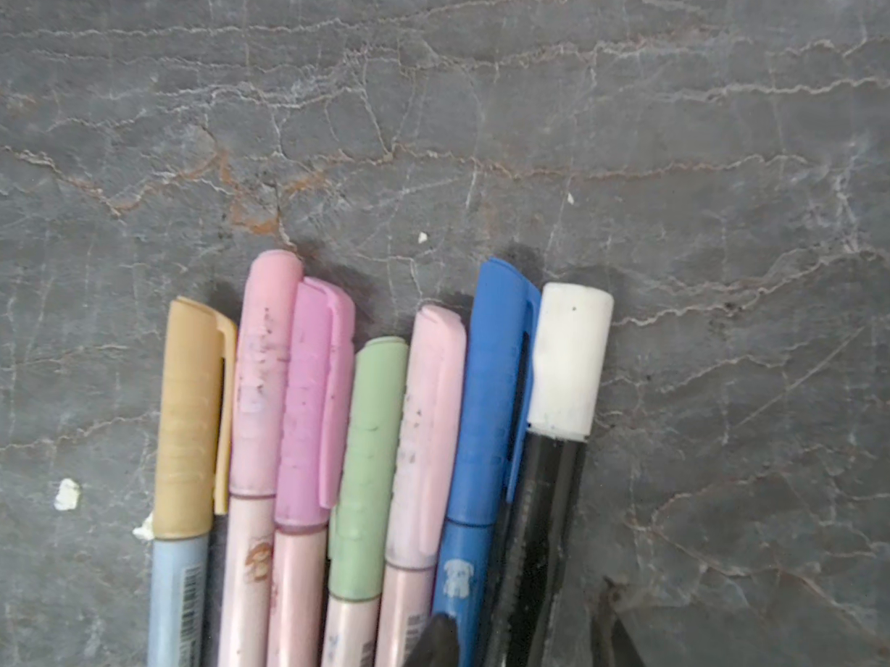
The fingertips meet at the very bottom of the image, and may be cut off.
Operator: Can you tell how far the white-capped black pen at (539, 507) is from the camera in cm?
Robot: approx. 10.9 cm
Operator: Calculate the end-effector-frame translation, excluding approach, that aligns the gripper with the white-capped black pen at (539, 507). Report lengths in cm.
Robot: 0.5 cm right and 1.3 cm up
